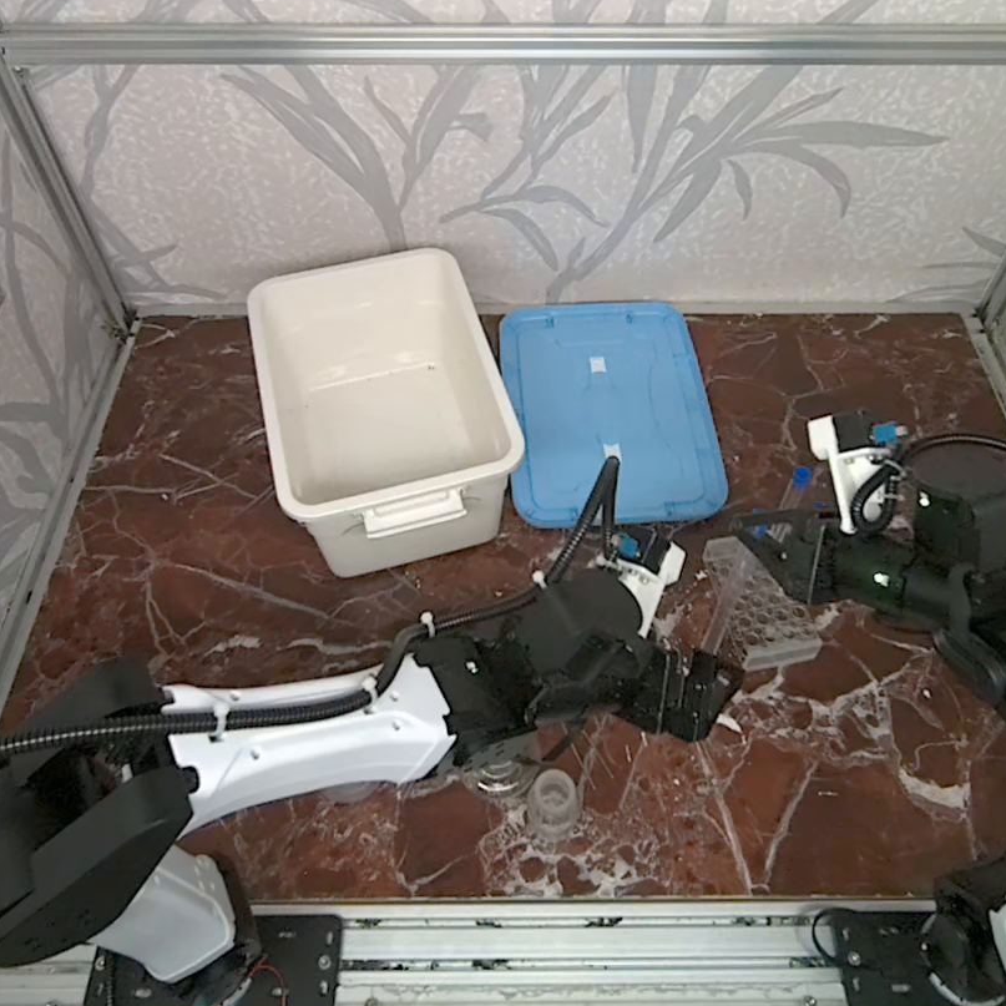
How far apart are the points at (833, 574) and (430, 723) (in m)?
0.322
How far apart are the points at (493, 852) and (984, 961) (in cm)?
38.8
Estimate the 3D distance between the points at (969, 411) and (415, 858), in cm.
82.7
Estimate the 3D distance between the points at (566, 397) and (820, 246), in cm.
40.1
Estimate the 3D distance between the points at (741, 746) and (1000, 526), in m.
0.399
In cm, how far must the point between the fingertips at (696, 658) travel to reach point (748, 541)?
11.5
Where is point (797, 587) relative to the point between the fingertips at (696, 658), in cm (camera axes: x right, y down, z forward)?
5.4, -8.3, -10.5
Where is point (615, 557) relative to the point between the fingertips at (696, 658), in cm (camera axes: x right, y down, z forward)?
-7.8, -10.0, -7.9
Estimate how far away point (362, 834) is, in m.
0.821
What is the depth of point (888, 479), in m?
0.681
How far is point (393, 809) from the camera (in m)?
0.836
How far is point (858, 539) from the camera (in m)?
0.680
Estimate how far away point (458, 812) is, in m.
0.833
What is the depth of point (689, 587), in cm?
97.5
